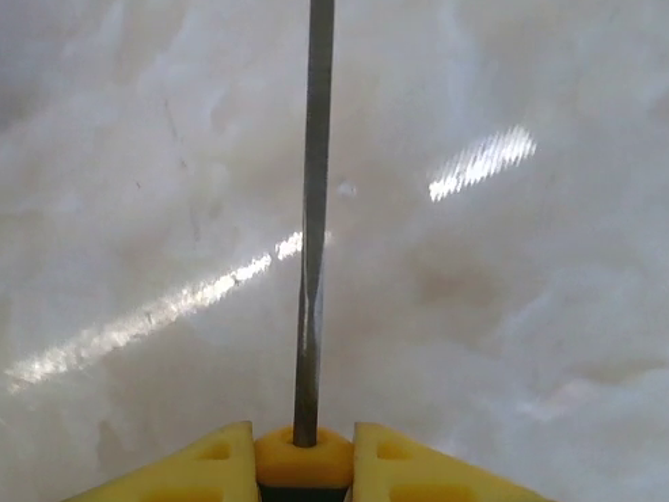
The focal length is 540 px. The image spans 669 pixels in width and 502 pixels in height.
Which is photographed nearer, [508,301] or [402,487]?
[402,487]

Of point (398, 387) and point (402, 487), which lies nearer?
point (402, 487)

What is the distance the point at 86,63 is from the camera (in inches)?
5.33

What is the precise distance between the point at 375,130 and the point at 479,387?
0.069 meters

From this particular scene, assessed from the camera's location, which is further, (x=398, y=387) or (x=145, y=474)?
(x=398, y=387)

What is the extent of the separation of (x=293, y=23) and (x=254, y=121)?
26mm

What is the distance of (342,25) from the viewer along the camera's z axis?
0.131 m

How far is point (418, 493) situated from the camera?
0.234ft

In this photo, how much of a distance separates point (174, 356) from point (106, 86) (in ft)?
0.241

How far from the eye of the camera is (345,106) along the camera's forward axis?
5.21 inches

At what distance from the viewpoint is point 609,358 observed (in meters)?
0.133

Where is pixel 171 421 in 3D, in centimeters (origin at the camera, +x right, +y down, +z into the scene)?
(-4.4, 4.6, 14.1)

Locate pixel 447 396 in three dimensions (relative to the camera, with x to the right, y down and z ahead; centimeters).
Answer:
(2.8, 3.7, 13.6)

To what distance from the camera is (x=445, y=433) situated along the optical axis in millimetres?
136

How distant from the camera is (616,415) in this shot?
13.4 centimetres

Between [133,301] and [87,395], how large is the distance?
0.030 m

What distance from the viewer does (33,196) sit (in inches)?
5.46

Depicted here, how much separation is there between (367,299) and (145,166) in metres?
0.067

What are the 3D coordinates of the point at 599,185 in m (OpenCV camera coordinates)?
(0.062, -0.016, 0.130)

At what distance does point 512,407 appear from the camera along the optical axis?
135 millimetres
